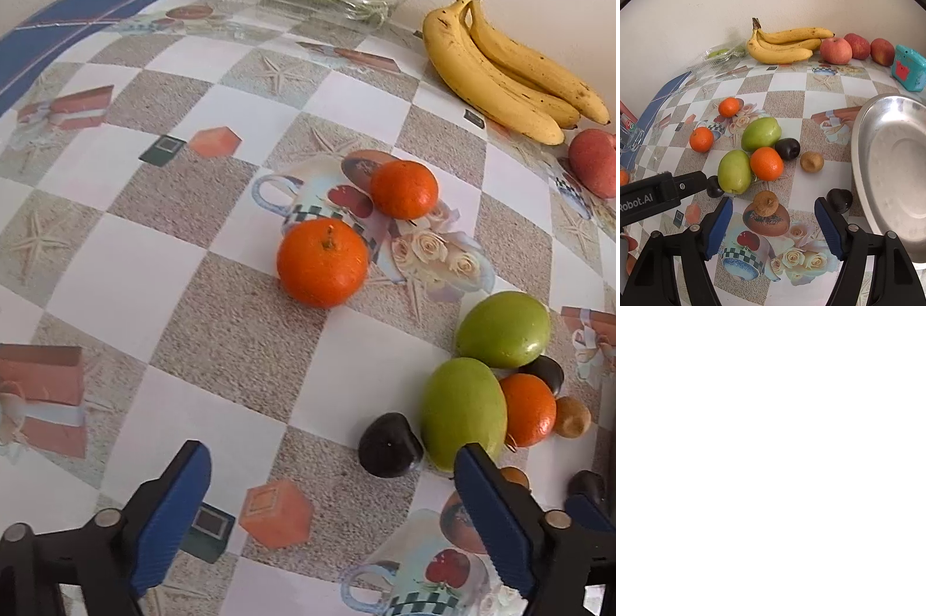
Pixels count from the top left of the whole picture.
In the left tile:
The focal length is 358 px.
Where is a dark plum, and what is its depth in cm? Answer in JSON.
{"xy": [390, 451], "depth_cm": 13.8}
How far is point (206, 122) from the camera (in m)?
0.18
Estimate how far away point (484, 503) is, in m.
0.09
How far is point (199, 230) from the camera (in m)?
0.17
